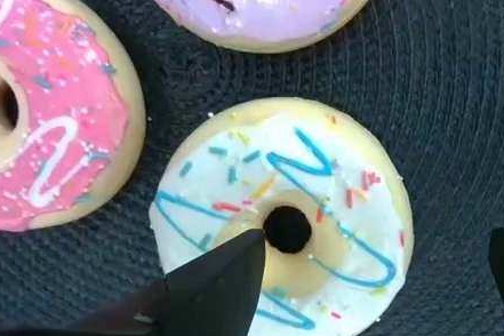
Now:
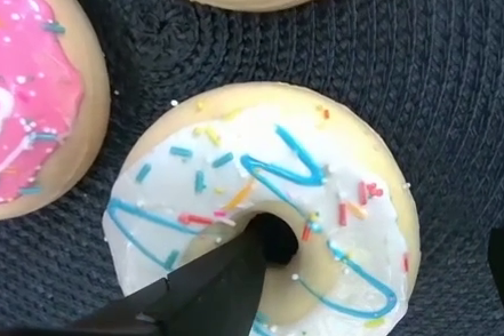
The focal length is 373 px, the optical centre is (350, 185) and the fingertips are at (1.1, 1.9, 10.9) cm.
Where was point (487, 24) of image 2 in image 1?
[455, 61]
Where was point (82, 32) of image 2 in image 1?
[128, 72]
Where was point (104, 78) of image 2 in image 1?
[142, 108]
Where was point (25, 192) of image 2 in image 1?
[79, 201]
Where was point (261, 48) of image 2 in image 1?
[271, 81]
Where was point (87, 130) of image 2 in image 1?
[129, 150]
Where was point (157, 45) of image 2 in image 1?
[185, 79]
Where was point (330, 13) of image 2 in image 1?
[328, 52]
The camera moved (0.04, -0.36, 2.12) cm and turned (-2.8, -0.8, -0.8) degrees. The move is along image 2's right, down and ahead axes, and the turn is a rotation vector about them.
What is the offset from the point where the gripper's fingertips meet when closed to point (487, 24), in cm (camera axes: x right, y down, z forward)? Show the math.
In image 1: (455, 61)
Lens distortion: small
With the camera's turn undone = (455, 61) rotated by (2.8, 0.8, 0.8) degrees = (464, 41)
Parallax in x = 464 − 487 = -23 px
Pixels from centre = 464 − 350 = 114 px
Depth = (focal length × move right − pixels from centre × move ahead) / parallax = (373 × 0.04 − 114 × 2.12) / (-23) = (14.92 − 241.68) / (-23) = -226.76 / (-23) = 9.9 cm
Right of the camera = (x − centre x) × depth / focal length = (487 − 350) × 9.9 / 373 = 3.6 cm
Down from the camera = (y − centre y) × depth / focal length = (24 − 185) × 9.9 / 373 = -4.3 cm
Offset = (right, down, depth) − fingertips = (3.6, -4.3, 9.9) − (1.1, 1.9, 10.9) = (2.5, -6.2, -1.0) cm
Between the fingers? no
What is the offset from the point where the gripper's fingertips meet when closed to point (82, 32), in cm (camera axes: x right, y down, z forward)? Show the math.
In image 1: (128, 72)
Lens distortion: small
With the camera's turn undone = (128, 72) rotated by (2.8, 0.8, 0.8) degrees = (133, 50)
Parallax in x = 133 − 82 = 51 px
Pixels from centre = 133 − 350 = -217 px
Depth = (focal length × move right − pixels from centre × move ahead) / parallax = (373 × 0.04 − (-217) × 2.12) / 51 = (14.92 − (-460.04)) / 51 = 474.96 / 51 = 9.3 cm
Right of the camera = (x − centre x) × depth / focal length = (82 − 350) × 9.3 / 373 = -6.7 cm
Down from the camera = (y − centre y) × depth / focal length = (32 − 185) × 9.3 / 373 = -3.8 cm
Offset = (right, down, depth) − fingertips = (-6.7, -3.8, 9.3) − (1.1, 1.9, 10.9) = (-7.8, -5.7, -1.6) cm
Between the fingers? no
